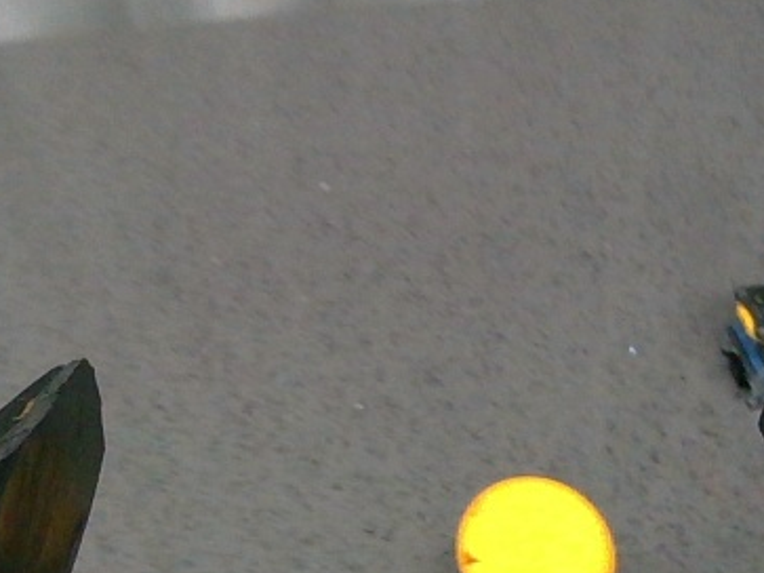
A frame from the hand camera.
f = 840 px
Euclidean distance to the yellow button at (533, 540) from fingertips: 0.13m
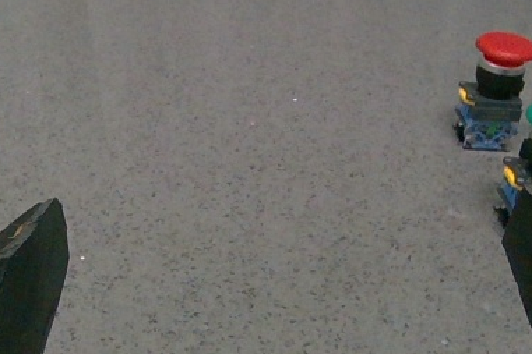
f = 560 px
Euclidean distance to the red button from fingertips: 0.31m
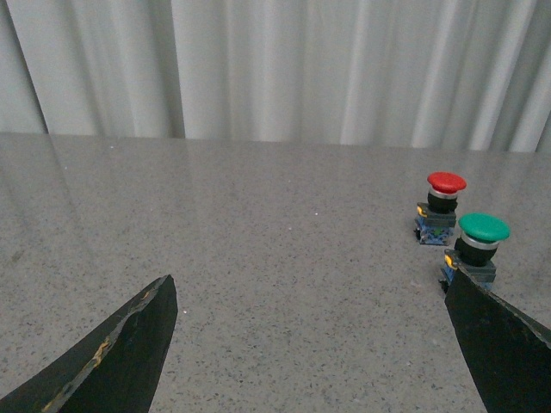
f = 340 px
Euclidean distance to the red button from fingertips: 0.31m
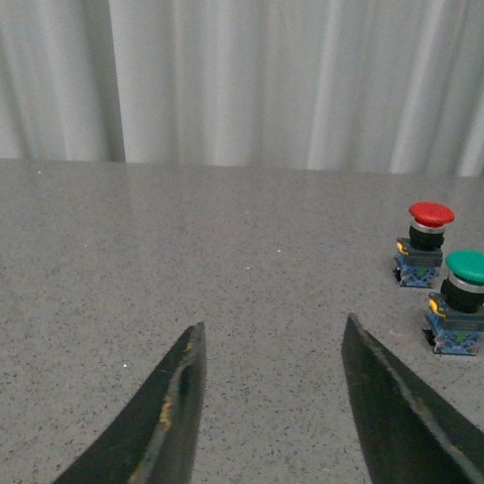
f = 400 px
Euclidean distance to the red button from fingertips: 0.31m
